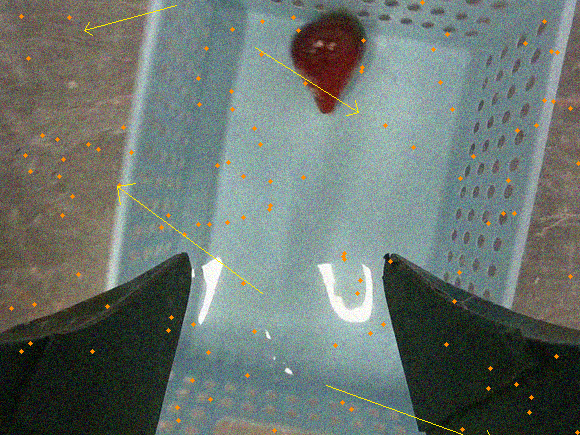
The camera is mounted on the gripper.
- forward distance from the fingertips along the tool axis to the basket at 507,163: 68 millimetres
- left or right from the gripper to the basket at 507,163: right
